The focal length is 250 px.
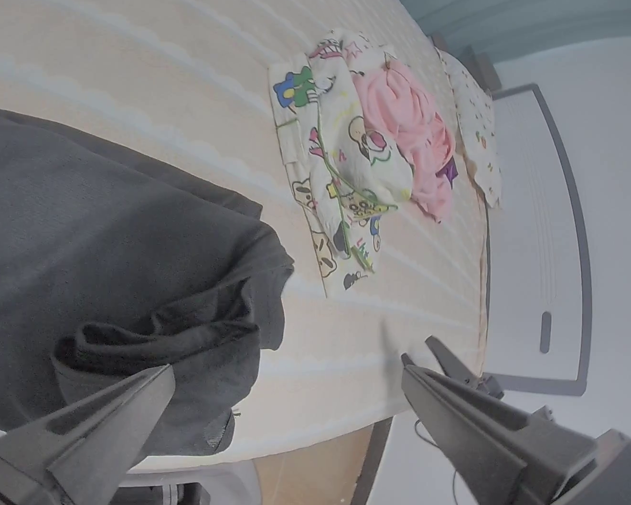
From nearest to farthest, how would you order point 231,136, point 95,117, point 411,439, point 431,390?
point 431,390 < point 95,117 < point 231,136 < point 411,439

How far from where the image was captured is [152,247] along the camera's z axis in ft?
0.414

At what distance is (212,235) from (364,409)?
30.1cm

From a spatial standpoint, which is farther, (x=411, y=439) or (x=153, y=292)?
(x=411, y=439)

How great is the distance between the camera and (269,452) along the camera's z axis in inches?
7.70

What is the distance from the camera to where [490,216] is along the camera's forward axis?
3.327ft

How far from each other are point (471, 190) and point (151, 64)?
1.064 meters

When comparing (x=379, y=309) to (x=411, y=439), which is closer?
(x=379, y=309)

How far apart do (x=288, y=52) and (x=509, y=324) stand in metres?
1.141

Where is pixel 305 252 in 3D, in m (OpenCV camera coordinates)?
(-0.010, 0.000, 0.240)

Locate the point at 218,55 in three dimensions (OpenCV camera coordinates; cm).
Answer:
(-8.3, -18.0, 17.8)

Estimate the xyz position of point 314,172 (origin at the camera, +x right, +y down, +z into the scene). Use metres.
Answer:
(0.000, -0.072, 0.220)

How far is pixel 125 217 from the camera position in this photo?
0.379 ft

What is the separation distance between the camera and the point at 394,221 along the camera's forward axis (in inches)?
15.00

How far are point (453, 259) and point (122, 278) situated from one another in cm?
68.6

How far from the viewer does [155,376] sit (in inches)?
2.79

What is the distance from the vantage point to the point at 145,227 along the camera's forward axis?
124 mm

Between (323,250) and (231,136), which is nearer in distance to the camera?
(231,136)

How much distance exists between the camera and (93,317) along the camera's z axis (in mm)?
100

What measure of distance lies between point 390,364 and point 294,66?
40.1 cm

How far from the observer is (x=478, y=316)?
89.2 cm

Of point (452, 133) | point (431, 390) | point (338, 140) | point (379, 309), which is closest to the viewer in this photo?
point (431, 390)

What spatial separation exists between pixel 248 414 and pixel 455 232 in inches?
26.46
